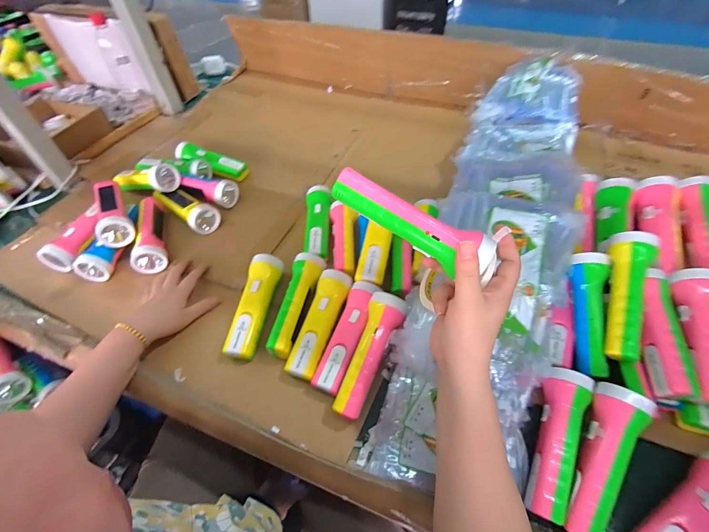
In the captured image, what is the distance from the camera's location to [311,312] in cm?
50.6

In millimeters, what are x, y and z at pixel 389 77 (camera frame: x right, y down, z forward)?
(104, -561, 1012)

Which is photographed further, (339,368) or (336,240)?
(336,240)

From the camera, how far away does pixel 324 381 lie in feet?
1.48

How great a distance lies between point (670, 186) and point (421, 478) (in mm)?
557

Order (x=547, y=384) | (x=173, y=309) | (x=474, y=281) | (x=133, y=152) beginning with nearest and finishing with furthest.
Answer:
(x=474, y=281) < (x=547, y=384) < (x=173, y=309) < (x=133, y=152)

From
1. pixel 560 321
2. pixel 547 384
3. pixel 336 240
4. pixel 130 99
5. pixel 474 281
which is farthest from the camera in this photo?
pixel 130 99

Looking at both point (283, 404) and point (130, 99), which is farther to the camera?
point (130, 99)

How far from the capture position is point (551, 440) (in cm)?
38.8

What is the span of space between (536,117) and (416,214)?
0.48m

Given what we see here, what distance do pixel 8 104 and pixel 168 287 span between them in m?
0.52

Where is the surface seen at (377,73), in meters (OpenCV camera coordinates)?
(0.069, -0.572, 1.011)

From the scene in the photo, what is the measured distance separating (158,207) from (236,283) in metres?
0.25

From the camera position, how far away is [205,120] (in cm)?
97.0

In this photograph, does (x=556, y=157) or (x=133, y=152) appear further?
(x=133, y=152)

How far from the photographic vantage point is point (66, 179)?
773mm

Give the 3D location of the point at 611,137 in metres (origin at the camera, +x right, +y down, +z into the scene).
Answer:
(0.668, -0.335, 0.883)

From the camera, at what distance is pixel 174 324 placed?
1.729ft

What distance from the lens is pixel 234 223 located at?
694 millimetres

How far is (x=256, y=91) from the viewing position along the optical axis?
3.517ft

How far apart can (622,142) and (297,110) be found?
874 millimetres

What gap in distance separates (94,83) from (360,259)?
1.11m

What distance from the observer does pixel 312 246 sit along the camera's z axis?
1.957 ft
